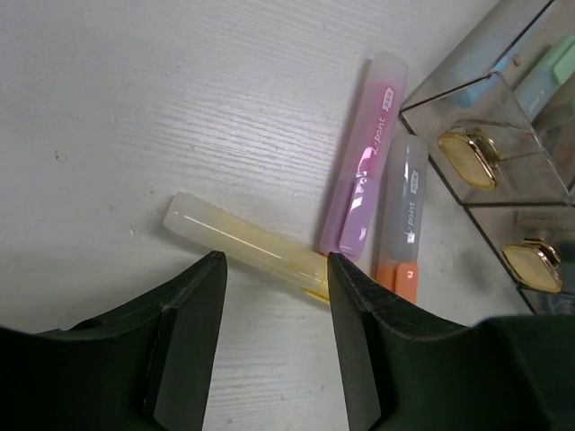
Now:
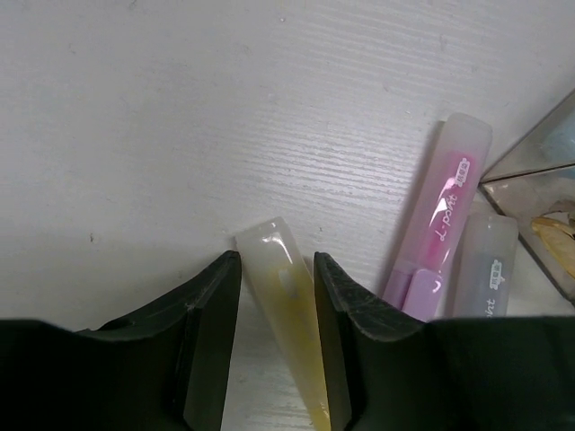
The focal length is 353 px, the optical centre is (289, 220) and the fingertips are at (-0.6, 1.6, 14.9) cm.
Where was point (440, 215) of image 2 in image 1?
[373, 134]
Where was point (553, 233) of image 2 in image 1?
[455, 143]
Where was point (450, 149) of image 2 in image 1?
[378, 81]
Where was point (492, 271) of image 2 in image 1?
[412, 179]
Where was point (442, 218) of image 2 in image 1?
[374, 136]
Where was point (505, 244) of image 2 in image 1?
[420, 158]
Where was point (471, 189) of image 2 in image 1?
[394, 115]
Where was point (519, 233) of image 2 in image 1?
[429, 152]
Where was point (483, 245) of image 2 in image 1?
[404, 161]
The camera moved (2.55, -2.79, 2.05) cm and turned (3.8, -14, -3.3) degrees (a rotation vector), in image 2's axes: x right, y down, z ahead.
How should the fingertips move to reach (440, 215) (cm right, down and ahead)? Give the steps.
Same point in image 1: (373, 134)
Lens distortion: small
Corrected for the turn = (373, 134) rotated by (-3.8, 14, 3.3) degrees = (475, 159)
Shift in y = 159 − 215 = -56 px
Pixels from centre = 159 − 220 = -61 px
Depth = (focal length × move down − pixels from centre × move ahead) / shift = (353 × (-2.79) − (-61) × 2.05) / (-56) = (-984.87 − (-125.05)) / (-56) = -859.82 / (-56) = 15.4 cm
Right of the camera = (x − centre x) × depth / focal length = (440 − 289) × 15.4 / 353 = 6.6 cm
Down from the camera = (y − centre y) × depth / focal length = (215 − 220) × 15.4 / 353 = -0.2 cm
Offset = (right, down, depth) − fingertips = (6.6, -0.2, 15.4) − (-0.6, 1.6, 14.9) = (7.2, -1.8, 0.5) cm
Between the fingers? no
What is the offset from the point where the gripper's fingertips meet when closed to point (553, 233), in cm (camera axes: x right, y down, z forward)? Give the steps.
Same point in image 1: (455, 143)
Lens distortion: small
Corrected for the turn = (455, 143) rotated by (-3.8, 14, 3.3) degrees = (578, 170)
Shift in y = 170 − 233 = -63 px
Pixels from centre = 170 − 220 = -50 px
Depth = (focal length × move down − pixels from centre × move ahead) / shift = (353 × (-2.79) − (-50) × 2.05) / (-63) = (-984.87 − (-102.5)) / (-63) = -882.37 / (-63) = 14.0 cm
Right of the camera = (x − centre x) × depth / focal length = (553 − 289) × 14.0 / 353 = 10.5 cm
Down from the camera = (y − centre y) × depth / focal length = (233 − 220) × 14.0 / 353 = 0.5 cm
Offset = (right, down, depth) − fingertips = (10.5, 0.5, 14.0) − (-0.6, 1.6, 14.9) = (11.1, -1.1, -0.9) cm
Between the fingers? no
